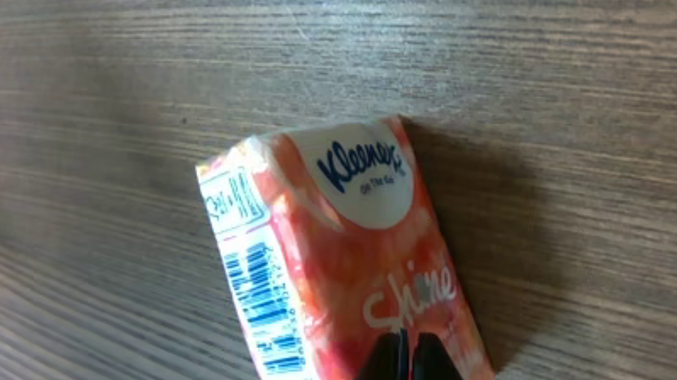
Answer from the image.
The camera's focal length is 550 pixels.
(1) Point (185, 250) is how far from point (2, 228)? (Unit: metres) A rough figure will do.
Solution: roughly 0.13 metres
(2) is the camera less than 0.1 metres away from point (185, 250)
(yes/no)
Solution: No
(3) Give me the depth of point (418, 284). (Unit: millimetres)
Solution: Depth: 121 millimetres.
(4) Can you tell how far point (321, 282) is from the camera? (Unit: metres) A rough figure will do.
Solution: 0.10 metres from the camera.
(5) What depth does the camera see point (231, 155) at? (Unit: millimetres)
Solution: It's 106 millimetres away.
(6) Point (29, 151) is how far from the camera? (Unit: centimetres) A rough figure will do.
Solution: Around 26 centimetres.
